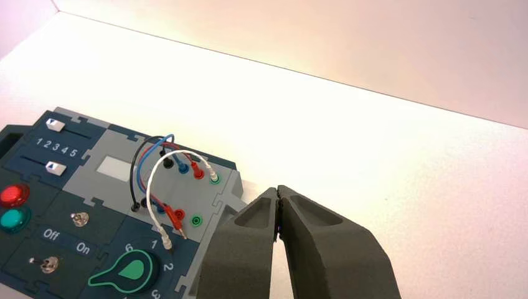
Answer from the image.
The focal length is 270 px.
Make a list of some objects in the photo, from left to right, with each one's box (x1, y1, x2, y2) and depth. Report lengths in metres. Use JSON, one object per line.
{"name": "gray electronic task board", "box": [0, 108, 245, 299], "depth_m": 0.315}
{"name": "white cable", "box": [146, 150, 218, 250], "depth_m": 0.288}

